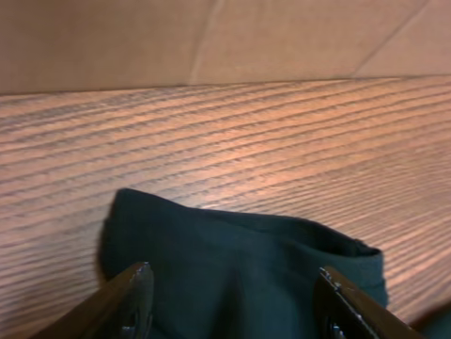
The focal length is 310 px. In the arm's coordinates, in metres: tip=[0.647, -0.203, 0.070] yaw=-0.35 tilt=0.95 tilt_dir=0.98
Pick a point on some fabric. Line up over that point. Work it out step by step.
Fabric: pixel (236, 262)
Spot straight below the gripper: (189, 293)
Offset right in the image ≈ 0.024 m
Offset up in the image ≈ 0.017 m
Image right, in the arm's axes = (cos(yaw), sin(yaw)) = (cos(-0.35), sin(-0.35)) = (0.939, -0.343)
Image up, in the arm's axes = (-sin(yaw), cos(yaw)) = (0.343, 0.939)
Move = offset right × image right + offset up × image up = 0.024 × (0.939, -0.343) + 0.017 × (0.343, 0.939) = (0.028, 0.008) m
Target = tip + move = (0.647, -0.203) + (0.028, 0.008) = (0.675, -0.195) m
Distance to move = √(0.028² + 0.008²) = 0.029 m
Lined up to begin with (within 0.02 m)? 0.029 ≥ 0.02, so no
